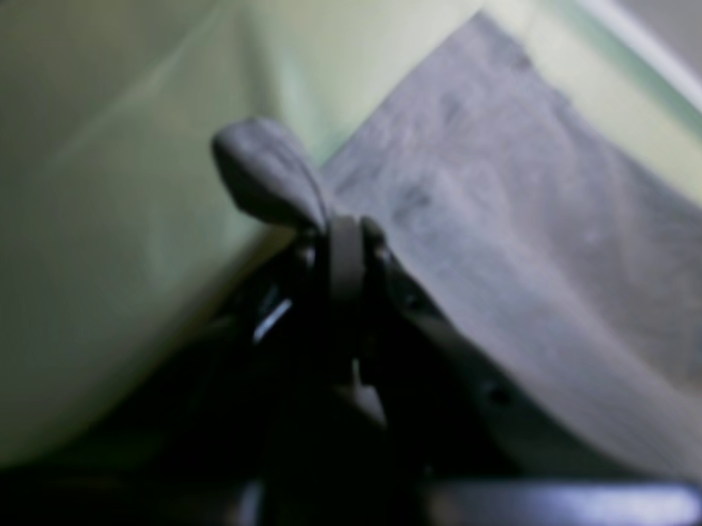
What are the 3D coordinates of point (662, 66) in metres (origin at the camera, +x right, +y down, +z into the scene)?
(0.399, -0.253, 0.527)

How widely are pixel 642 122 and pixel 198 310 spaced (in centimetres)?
50.8

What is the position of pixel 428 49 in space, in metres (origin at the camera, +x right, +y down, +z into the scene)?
(0.069, -0.194, 0.365)

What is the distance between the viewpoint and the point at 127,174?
231 mm

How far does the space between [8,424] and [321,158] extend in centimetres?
22.8

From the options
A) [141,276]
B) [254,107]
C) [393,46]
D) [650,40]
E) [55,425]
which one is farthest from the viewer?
[650,40]

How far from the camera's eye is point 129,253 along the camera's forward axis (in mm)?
216

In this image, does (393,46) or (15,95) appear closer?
(15,95)

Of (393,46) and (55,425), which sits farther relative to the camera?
(393,46)

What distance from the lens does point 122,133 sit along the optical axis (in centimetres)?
23.7

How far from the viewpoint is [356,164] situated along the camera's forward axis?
284mm

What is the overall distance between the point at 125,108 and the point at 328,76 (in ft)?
0.496

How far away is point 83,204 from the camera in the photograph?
0.708ft

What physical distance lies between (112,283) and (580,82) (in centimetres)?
48.5

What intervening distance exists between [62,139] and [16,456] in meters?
0.170

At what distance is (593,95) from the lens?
439 millimetres

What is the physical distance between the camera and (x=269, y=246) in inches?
9.78

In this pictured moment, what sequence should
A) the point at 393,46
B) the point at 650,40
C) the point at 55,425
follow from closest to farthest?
the point at 55,425 → the point at 393,46 → the point at 650,40

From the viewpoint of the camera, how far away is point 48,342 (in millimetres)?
188

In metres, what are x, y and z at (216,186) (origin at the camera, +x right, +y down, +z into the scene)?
(-0.086, -0.049, 0.249)

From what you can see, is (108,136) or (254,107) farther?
(254,107)

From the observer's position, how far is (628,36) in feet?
1.703

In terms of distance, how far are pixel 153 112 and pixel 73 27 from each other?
0.258 feet
